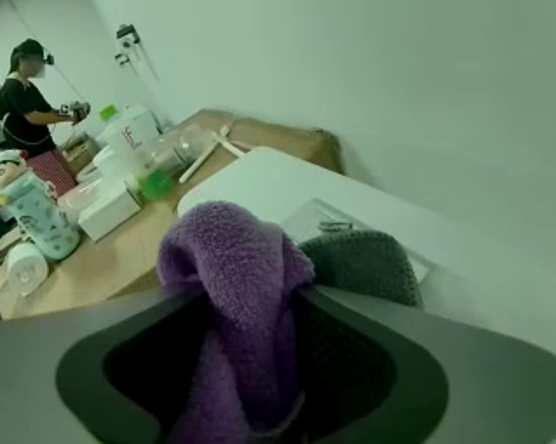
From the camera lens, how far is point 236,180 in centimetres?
25.4

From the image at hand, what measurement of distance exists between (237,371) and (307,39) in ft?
1.167

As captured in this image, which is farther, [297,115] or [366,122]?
[297,115]

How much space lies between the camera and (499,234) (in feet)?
0.880

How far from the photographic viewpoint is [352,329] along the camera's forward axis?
2.90 inches

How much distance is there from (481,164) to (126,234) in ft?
1.654

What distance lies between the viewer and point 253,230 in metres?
0.096

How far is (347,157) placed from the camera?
0.407 m

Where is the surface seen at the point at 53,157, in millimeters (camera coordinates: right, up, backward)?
(-1146, 273, -1055)

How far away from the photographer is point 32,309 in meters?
0.339

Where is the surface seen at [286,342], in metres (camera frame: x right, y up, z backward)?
(0.004, -0.045, -0.099)

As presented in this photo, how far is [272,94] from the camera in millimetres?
450

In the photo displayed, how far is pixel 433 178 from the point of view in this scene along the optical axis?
0.981 feet

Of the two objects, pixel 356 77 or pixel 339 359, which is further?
pixel 356 77

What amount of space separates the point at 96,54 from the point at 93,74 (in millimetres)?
235

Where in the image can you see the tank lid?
[485, 269]

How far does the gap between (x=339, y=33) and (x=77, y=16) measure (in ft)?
11.640

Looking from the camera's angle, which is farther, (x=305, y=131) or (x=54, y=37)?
(x=54, y=37)

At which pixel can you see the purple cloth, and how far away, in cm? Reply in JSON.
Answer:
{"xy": [230, 288], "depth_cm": 9.0}
